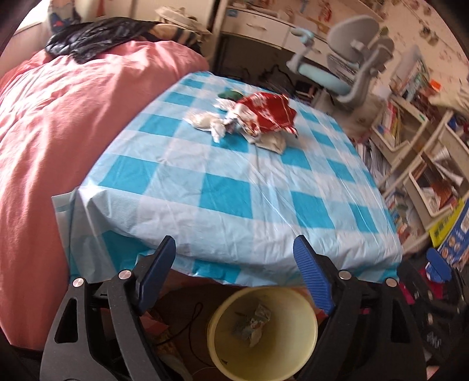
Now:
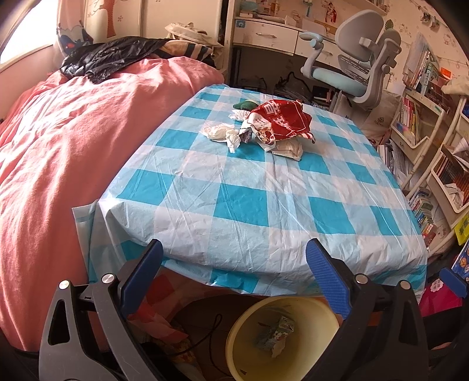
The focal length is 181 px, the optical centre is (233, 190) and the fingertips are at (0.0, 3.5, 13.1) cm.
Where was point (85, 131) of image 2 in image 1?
[66, 113]
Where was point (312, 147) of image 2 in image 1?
[295, 141]
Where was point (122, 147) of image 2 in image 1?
[105, 131]
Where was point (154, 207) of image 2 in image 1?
[137, 196]
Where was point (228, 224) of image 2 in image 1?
[213, 215]
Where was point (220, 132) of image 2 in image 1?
[205, 121]
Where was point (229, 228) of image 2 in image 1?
[215, 220]
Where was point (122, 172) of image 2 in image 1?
[104, 158]
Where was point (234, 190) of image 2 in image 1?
[218, 180]
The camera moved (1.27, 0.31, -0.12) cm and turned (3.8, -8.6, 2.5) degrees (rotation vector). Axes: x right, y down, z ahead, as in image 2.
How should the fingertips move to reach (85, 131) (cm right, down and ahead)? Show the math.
Same point in image 1: (66, 113)
Lens distortion: too large to triangulate
Depth by eye ≈ 19.6 cm
Right of the camera ≈ -22.7 cm
Down from the camera ≈ -9.0 cm
Offset = (right, down, depth) − fingertips = (-22.7, -9.0, 19.6) − (0.0, 3.5, 13.1) = (-22.7, -12.5, 6.5) cm
Would closing now pinch that exact spot? no
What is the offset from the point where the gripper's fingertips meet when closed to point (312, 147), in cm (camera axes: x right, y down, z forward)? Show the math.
Same point in image 1: (295, 141)
Lens distortion: too large to triangulate
Depth by eye ≈ 31.0 cm
Right of the camera ≈ 14.9 cm
Down from the camera ≈ -8.1 cm
Offset = (right, down, depth) − fingertips = (14.9, -8.1, 31.0) − (0.0, 3.5, 13.1) = (14.9, -11.6, 17.9) cm
Would closing now pinch that exact spot? no
